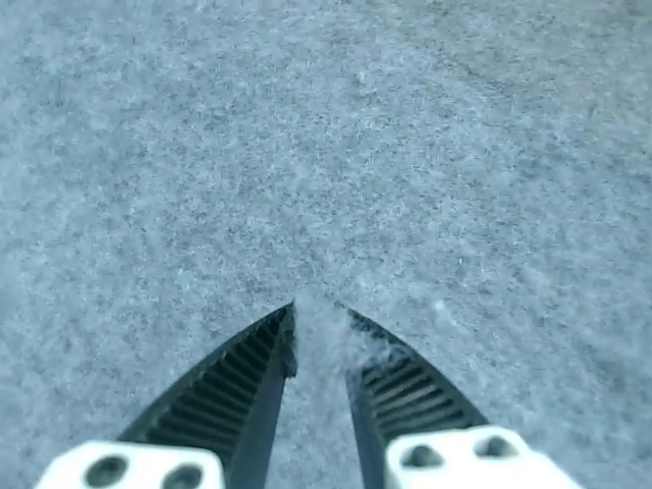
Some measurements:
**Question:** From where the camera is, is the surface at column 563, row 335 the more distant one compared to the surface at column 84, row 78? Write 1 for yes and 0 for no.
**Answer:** 0

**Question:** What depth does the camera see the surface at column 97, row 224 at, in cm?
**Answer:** About 19.2 centimetres.

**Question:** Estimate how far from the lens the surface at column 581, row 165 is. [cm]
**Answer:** About 19.0 centimetres.

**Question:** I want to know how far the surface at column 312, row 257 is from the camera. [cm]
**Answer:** About 18.1 centimetres.

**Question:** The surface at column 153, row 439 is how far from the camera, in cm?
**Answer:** About 8.0 centimetres.

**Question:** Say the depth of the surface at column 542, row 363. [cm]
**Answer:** About 16.2 centimetres.

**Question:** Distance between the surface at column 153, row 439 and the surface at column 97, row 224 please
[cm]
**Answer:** About 13.5 centimetres.

